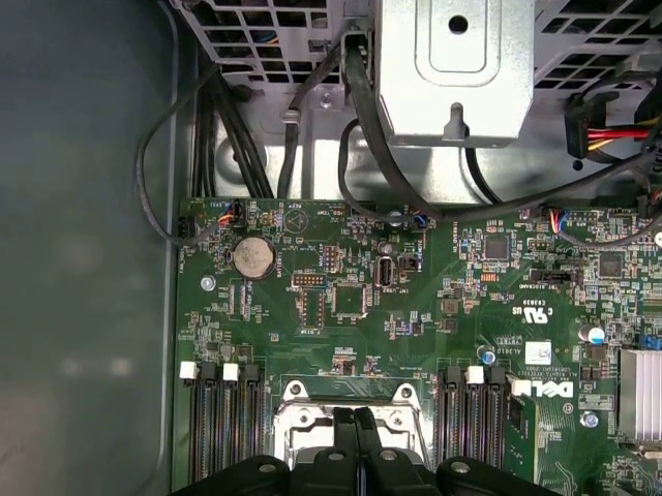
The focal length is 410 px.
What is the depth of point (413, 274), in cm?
20.8
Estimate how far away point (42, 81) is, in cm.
11.7
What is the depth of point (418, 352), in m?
0.21
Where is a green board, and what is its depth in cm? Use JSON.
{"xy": [318, 322], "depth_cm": 20.8}
